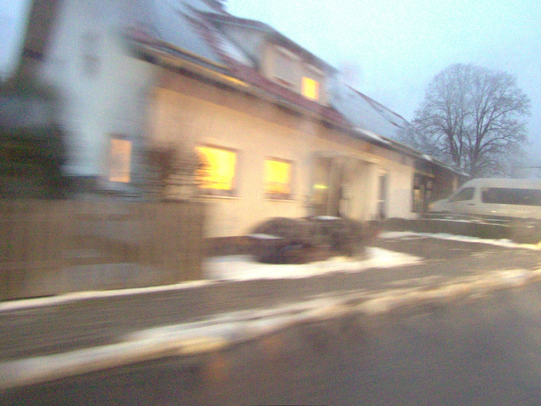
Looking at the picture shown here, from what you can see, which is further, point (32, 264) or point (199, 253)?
point (199, 253)

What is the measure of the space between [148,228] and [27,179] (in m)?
1.69

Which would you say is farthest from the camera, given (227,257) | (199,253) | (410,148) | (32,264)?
(410,148)

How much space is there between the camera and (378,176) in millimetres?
15679

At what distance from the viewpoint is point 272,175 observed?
10.1 meters

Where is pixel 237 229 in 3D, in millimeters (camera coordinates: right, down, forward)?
(-854, 656, 8721)

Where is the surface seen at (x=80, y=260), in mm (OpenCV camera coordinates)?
(-2541, 740, 4635)

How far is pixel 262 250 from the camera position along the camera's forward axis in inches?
267

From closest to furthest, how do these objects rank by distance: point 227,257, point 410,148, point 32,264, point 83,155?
point 32,264
point 227,257
point 83,155
point 410,148

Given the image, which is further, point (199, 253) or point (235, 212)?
point (235, 212)

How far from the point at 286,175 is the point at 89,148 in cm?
543

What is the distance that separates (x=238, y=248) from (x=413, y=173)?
12763 millimetres

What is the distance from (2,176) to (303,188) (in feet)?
25.1

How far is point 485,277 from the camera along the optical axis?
646 cm

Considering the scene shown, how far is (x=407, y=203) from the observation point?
57.4ft

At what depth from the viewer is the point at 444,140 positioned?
4182 cm

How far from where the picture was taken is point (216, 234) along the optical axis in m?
8.27

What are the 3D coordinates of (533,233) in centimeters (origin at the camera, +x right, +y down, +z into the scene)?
(883, 98, 1065)

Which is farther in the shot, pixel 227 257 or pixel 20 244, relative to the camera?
pixel 227 257

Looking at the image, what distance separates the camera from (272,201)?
9.64m

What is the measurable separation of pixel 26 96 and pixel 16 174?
1062mm

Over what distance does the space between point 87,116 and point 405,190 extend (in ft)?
47.7

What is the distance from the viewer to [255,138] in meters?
9.08
